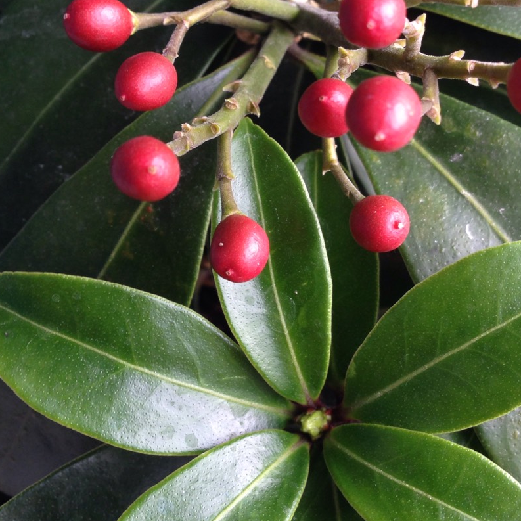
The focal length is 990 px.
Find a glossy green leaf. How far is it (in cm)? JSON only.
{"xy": [286, 276], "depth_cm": 13.3}
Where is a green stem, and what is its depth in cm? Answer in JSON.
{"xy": [240, 94], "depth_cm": 13.2}
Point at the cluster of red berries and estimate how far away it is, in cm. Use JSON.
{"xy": [336, 98], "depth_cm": 11.5}
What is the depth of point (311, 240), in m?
0.132
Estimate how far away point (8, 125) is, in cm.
16.6
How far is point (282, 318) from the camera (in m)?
0.135
